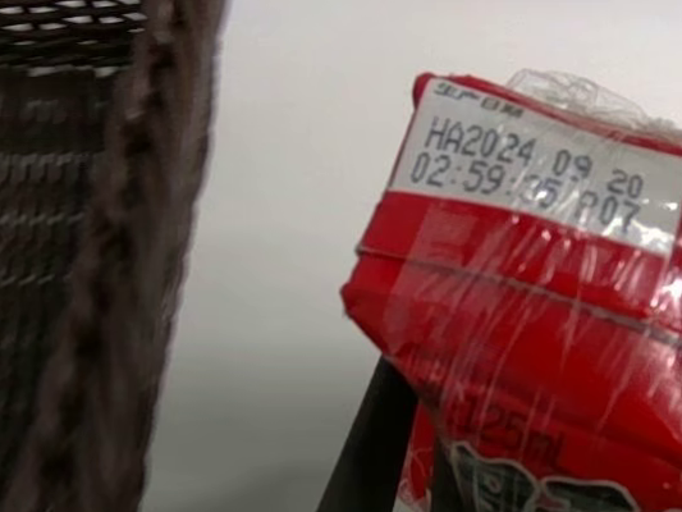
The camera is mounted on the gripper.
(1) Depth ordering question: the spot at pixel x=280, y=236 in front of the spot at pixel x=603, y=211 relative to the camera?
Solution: no
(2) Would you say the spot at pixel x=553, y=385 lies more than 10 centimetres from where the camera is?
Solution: no
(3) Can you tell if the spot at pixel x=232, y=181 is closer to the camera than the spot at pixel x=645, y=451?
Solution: no
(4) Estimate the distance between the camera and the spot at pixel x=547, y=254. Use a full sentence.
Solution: As far as I can tell, the spot at pixel x=547, y=254 is 6.9 centimetres from the camera.
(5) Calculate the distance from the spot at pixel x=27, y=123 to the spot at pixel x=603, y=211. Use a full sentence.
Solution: Taking depth into account, the spot at pixel x=27, y=123 and the spot at pixel x=603, y=211 are 28.4 centimetres apart.
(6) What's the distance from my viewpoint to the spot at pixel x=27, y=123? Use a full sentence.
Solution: The camera sees the spot at pixel x=27, y=123 at a depth of 31.9 centimetres.
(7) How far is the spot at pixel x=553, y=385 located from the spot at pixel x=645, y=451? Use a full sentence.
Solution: The 3D distance between the spot at pixel x=553, y=385 and the spot at pixel x=645, y=451 comes to 1.0 centimetres.
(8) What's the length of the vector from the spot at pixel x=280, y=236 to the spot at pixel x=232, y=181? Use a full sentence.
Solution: The direct distance between the spot at pixel x=280, y=236 and the spot at pixel x=232, y=181 works out to 2.9 centimetres.
